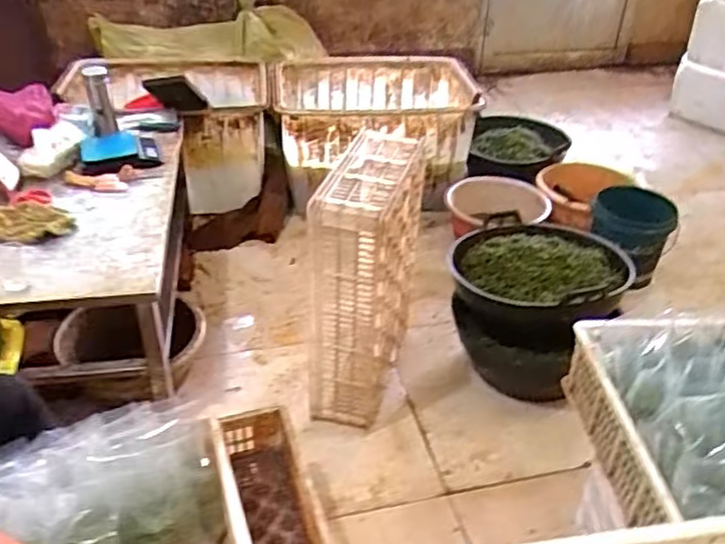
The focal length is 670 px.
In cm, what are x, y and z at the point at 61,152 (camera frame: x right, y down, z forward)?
(-89.2, -35.5, 200.0)

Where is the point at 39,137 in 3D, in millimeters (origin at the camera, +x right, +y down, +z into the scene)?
(-965, -403, 2017)

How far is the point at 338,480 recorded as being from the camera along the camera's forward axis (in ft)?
5.303

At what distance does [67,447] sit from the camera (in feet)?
4.059

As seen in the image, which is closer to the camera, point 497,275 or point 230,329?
point 497,275

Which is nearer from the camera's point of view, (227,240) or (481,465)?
(481,465)

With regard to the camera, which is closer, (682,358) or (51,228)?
(682,358)

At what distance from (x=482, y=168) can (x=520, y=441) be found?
1356mm

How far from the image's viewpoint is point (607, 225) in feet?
7.848

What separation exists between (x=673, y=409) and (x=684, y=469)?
146mm

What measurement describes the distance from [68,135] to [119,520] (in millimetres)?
1322

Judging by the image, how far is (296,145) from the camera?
8.457ft

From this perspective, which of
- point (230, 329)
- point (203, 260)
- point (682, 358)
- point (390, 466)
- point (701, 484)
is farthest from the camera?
point (203, 260)

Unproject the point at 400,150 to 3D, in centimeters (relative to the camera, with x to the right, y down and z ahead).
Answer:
(9.6, -31.2, 173.1)

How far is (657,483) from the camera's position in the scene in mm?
1094

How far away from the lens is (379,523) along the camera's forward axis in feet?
5.020

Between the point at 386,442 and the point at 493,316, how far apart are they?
0.447 m

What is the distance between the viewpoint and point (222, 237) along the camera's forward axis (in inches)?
103.30

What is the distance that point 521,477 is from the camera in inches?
66.47

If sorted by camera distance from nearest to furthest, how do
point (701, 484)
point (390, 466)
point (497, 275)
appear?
1. point (701, 484)
2. point (390, 466)
3. point (497, 275)

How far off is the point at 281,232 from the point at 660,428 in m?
1.707

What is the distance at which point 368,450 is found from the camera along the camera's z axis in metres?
1.703

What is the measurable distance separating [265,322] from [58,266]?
0.712 m
